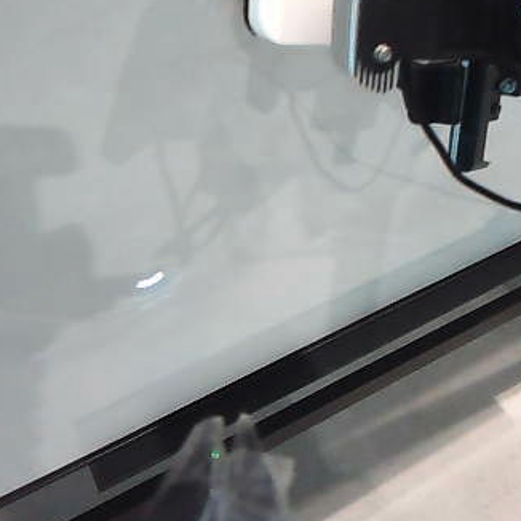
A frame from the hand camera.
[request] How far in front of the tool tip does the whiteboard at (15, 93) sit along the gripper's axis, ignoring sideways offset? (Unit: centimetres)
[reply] About 27 centimetres.
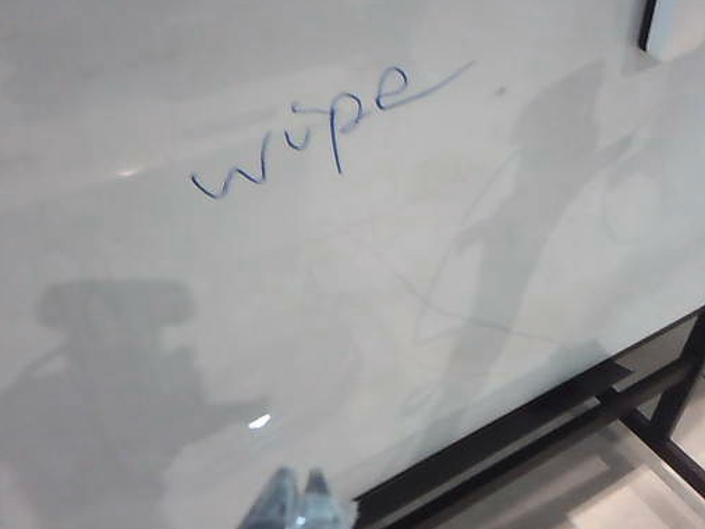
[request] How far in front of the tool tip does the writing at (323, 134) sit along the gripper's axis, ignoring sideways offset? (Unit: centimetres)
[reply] About 34 centimetres.
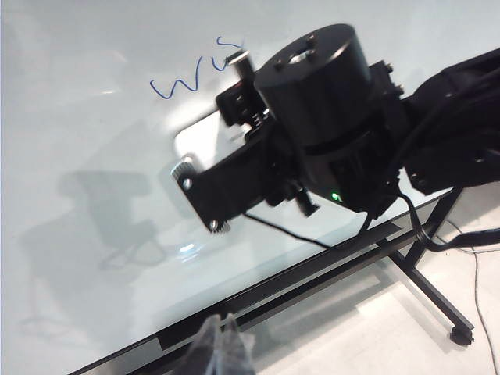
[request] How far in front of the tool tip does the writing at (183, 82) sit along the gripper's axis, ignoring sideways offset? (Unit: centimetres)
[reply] About 29 centimetres.
